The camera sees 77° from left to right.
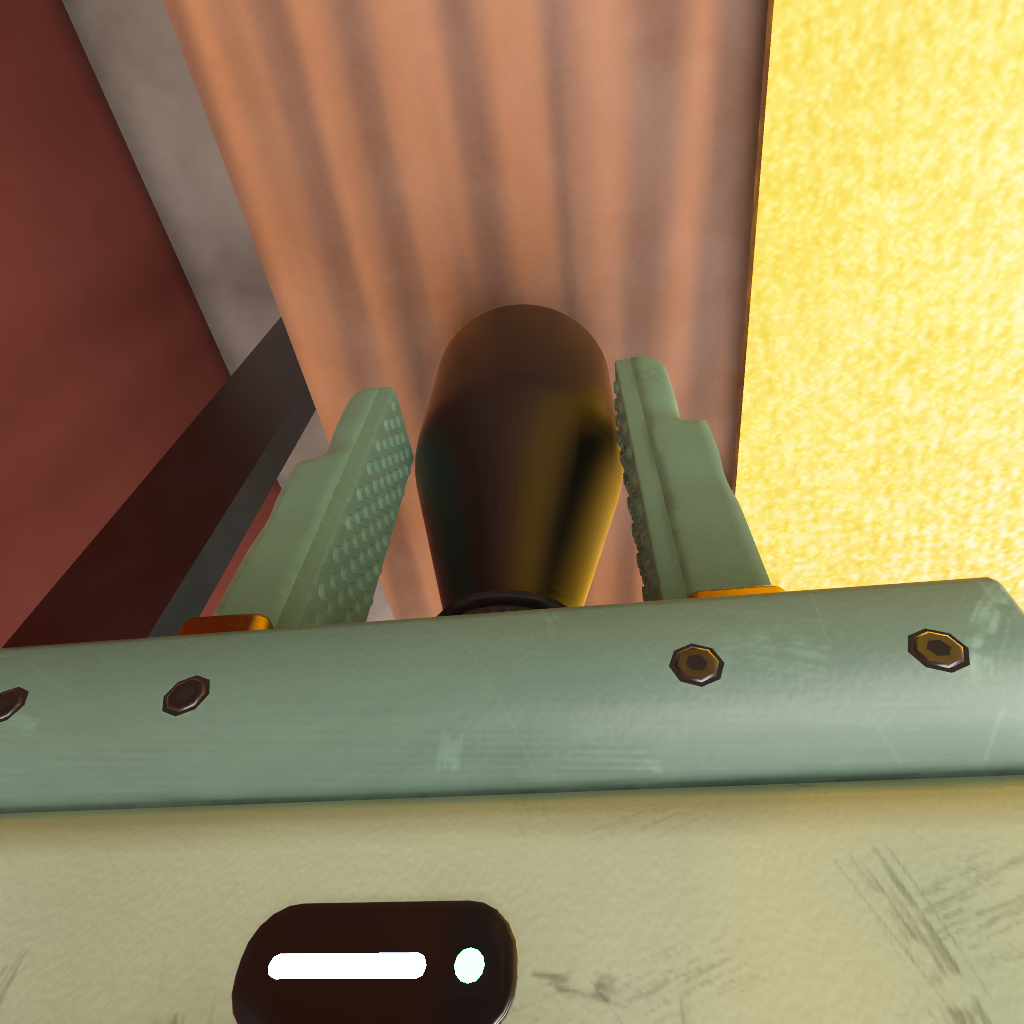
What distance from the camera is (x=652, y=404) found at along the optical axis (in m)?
0.123

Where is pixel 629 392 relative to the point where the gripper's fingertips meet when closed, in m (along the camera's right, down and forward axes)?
(0.024, 0.000, -0.022)

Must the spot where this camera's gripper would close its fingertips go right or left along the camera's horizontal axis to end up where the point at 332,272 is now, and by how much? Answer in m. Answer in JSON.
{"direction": "left", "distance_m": 0.056}

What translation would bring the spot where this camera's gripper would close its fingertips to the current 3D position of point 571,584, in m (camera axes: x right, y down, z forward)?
(0.012, 0.037, -0.031)

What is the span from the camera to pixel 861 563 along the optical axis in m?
0.262

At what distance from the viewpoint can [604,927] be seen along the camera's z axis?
0.043 meters

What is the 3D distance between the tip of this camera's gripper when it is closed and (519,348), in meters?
0.017

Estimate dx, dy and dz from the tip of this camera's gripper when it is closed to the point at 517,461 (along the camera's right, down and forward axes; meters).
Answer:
(0.002, 0.013, -0.021)

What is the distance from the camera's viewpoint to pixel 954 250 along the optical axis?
7.36 inches

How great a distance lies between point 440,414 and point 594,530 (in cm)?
4.5

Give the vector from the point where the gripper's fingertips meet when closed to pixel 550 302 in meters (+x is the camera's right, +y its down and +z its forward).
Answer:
(0.013, -0.044, 0.058)

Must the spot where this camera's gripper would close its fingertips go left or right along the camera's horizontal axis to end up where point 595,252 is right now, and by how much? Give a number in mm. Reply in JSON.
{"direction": "right", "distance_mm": 26}

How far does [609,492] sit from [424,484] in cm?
4.1

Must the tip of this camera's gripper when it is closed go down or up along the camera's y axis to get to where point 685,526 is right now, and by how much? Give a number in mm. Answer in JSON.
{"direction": "down", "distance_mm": 26}

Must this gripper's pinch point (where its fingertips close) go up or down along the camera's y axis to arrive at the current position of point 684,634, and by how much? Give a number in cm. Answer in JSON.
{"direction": "down", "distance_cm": 3.5}

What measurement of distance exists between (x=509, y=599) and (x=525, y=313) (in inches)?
3.78

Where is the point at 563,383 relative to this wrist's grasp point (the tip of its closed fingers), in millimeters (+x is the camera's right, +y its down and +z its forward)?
(12, -6, -4)

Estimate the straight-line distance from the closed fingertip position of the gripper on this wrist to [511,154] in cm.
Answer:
8.4

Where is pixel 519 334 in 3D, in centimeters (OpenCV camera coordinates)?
(0.2, -4.5, 16.4)

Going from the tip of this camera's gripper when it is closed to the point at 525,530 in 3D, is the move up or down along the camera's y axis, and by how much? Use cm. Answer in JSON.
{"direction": "down", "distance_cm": 2.7}
